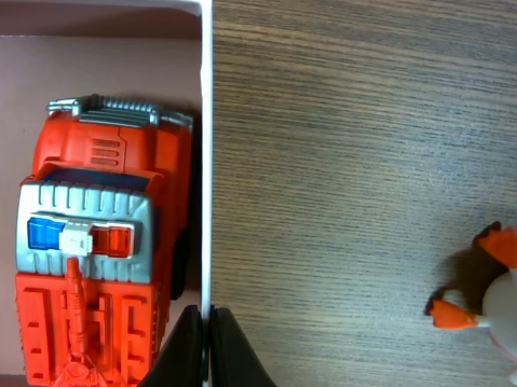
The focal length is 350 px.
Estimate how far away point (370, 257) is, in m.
0.19
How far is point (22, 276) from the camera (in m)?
0.11
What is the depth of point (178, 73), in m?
0.15
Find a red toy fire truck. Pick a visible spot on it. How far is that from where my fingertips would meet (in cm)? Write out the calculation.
Where the fingertips would meet: pixel (213, 321), depth ≈ 9.5 cm
Red toy fire truck: pixel (103, 208), depth ≈ 10.1 cm
Ahead = object depth - fingertip depth = 10.1 - 9.5 = 0.6 cm
Right of the fingertips ≈ -3.2 cm
Down from the fingertips ≈ -3.0 cm
Total distance = sqrt(ahead^2 + right^2 + down^2) = sqrt(0.6^2 + (-3.2)^2 + (-3.0)^2) = 4.4 cm
